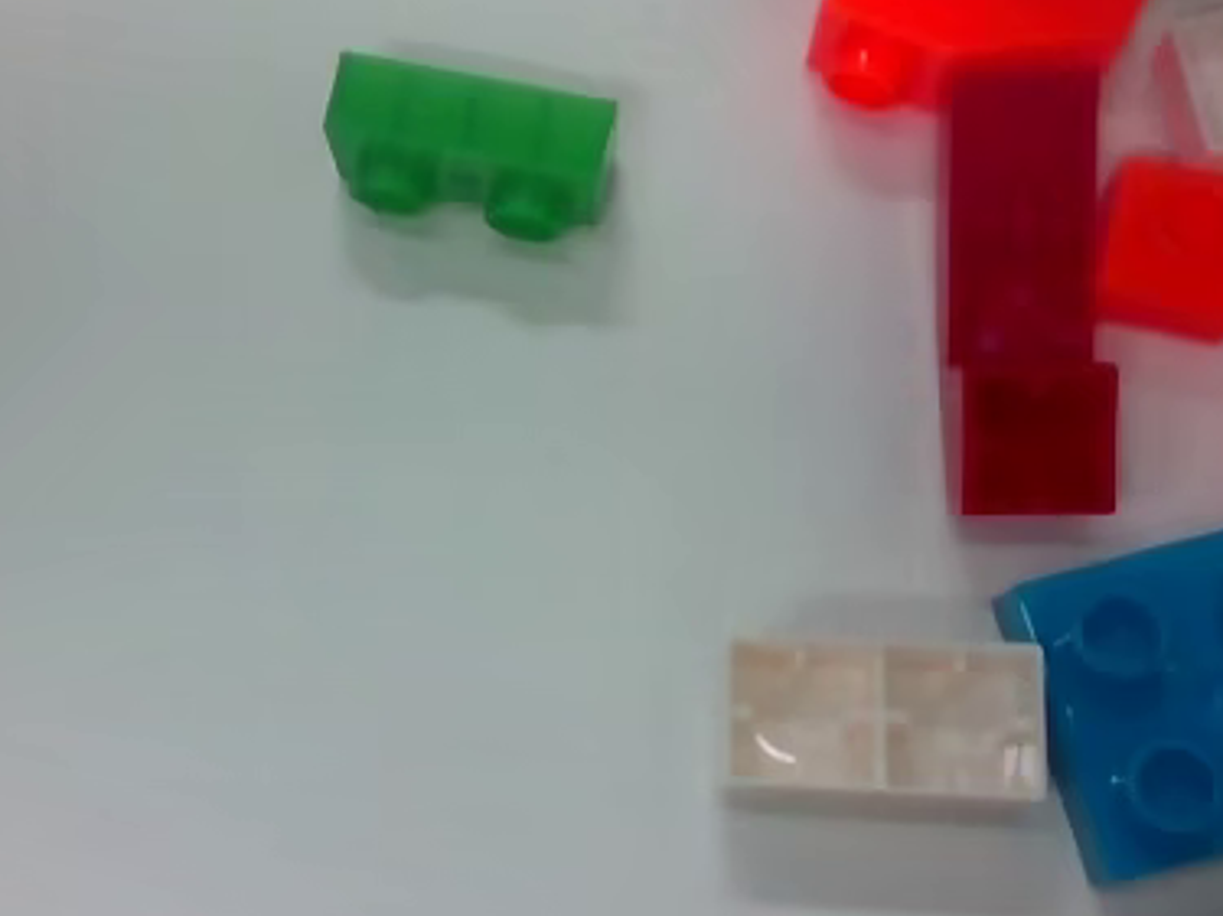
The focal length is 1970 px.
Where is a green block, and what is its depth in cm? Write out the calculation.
Position in the image: (419, 135)
Opposite edges: (324, 124), (609, 178)
Apparent size = √((609 − 324)² + (178 − 124)²) = 290 px
Physical size ≈ 3.3 cm
Distance = focal length × physical size / apparent size = 1970 × 3.3 / 290 = 22.4 cm
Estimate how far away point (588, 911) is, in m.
0.211
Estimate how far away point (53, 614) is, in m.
0.223
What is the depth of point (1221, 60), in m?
0.220
